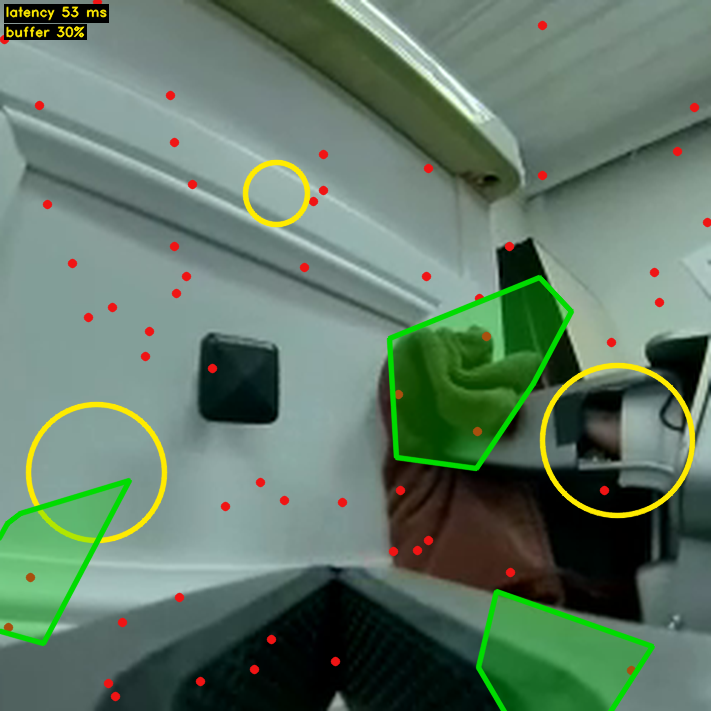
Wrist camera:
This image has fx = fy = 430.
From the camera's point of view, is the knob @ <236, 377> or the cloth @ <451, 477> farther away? cloth
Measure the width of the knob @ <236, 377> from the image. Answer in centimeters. 2.9
